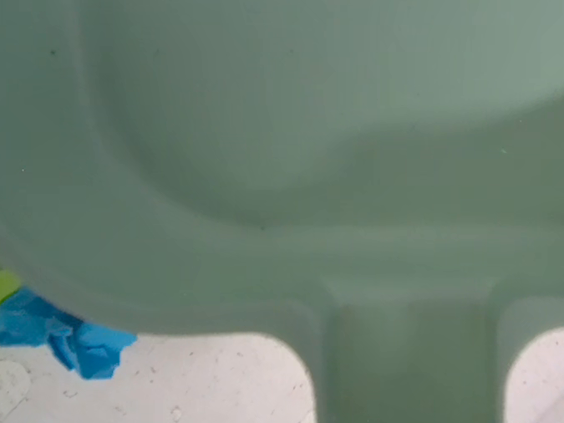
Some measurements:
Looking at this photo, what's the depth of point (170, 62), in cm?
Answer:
11 centimeters
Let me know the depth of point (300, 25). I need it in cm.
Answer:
10 centimeters
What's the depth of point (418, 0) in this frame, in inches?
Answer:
4 inches
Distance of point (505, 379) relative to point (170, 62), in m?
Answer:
0.08 meters
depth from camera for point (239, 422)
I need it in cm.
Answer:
18 centimeters
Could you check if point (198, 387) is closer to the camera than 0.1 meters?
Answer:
Nope
